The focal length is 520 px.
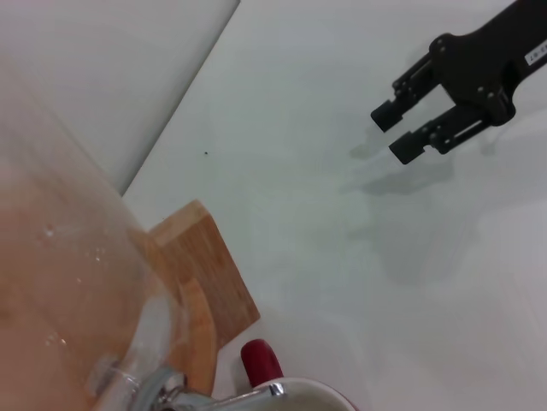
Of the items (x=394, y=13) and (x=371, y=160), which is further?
(x=394, y=13)

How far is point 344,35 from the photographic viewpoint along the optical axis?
20.84 inches

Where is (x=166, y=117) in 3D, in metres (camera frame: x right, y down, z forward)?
(-0.101, -0.091, 0.523)

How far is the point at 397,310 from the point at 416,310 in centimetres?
1.3

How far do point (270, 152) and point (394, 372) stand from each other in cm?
21.5

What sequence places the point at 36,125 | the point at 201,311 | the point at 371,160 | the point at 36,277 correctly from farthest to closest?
the point at 371,160 > the point at 36,125 > the point at 201,311 > the point at 36,277

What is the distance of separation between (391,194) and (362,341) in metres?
0.12

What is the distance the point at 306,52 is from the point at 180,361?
0.37 meters

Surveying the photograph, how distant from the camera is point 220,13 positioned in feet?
1.90

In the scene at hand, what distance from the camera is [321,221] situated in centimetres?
41.3

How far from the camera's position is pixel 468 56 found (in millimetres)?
329

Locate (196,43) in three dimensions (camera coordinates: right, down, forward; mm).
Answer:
(-75, -174, 550)

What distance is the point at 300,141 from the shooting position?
46.4 cm

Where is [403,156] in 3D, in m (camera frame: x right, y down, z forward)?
(0.095, -0.036, 0.364)

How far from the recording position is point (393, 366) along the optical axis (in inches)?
13.42

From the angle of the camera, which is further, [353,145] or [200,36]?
[200,36]

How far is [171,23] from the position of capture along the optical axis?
508mm

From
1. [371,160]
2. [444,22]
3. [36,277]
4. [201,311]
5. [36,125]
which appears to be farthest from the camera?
[444,22]

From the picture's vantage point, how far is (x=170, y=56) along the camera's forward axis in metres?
0.52

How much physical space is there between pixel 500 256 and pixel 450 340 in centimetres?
7.3

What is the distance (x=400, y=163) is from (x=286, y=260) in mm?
126

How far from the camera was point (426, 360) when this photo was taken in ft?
1.11

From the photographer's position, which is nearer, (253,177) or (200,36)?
(253,177)
